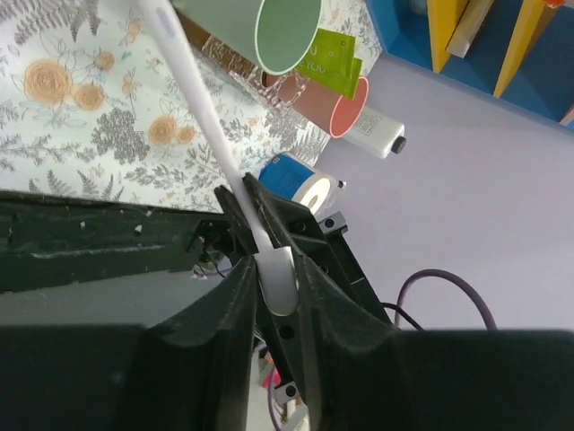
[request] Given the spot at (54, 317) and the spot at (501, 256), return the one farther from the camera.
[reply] The spot at (501, 256)
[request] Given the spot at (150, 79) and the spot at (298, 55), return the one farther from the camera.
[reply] The spot at (150, 79)
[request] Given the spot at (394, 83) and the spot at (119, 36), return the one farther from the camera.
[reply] The spot at (394, 83)
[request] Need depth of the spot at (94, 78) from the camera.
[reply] 13.6 in
